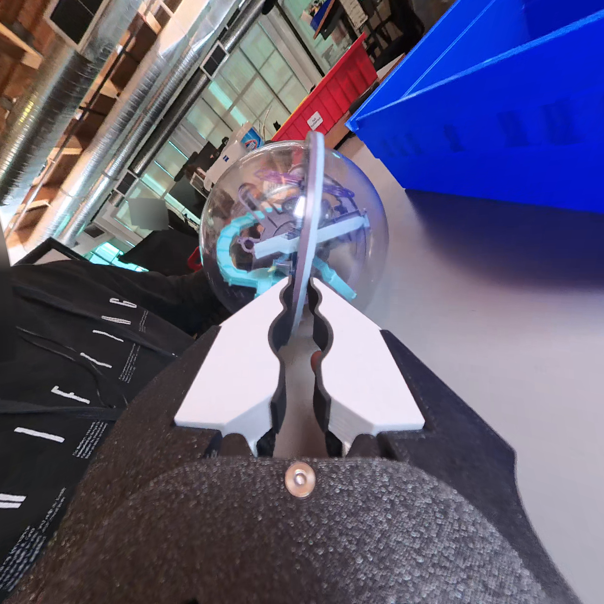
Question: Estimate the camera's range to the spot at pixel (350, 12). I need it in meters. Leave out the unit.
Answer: 1.882

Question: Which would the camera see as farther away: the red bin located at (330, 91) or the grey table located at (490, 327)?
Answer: red bin

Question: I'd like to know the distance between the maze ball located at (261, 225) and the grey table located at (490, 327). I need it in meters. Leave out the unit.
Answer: 0.146

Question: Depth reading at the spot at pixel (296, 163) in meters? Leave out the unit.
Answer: 0.153

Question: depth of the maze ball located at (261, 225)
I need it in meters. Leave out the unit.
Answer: 0.150

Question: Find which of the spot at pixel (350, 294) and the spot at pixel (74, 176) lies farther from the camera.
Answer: spot at pixel (74, 176)

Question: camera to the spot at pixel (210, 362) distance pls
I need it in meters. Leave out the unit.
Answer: 0.080

